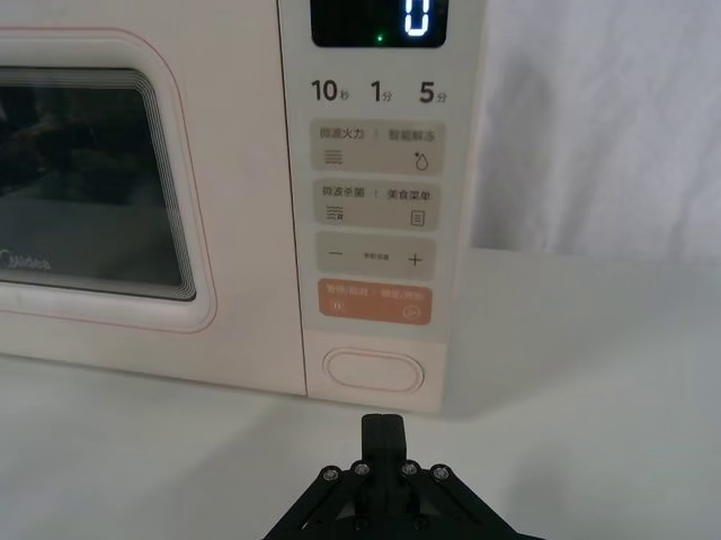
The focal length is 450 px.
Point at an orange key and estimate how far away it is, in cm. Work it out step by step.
Position in the image: (374, 302)
Endpoints: (318, 296), (432, 307)
Size in the image = √((432 − 318)² + (307 − 296)²) = 115 px
Physical size ≈ 5.9 cm
Depth = focal length × physical size ÷ size in the image = 450 × 5.9 ÷ 115 = 23.1 cm
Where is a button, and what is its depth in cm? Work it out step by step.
Position in the image: (372, 372)
Endpoints: (323, 363), (423, 376)
Size in the image = √((423 − 323)² + (376 − 363)²) = 101 px
Physical size ≈ 5.7 cm
Depth = focal length × physical size ÷ size in the image = 450 × 5.7 ÷ 101 = 25.4 cm
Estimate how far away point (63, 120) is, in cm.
21.6
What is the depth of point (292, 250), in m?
0.223
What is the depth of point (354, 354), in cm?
24.8
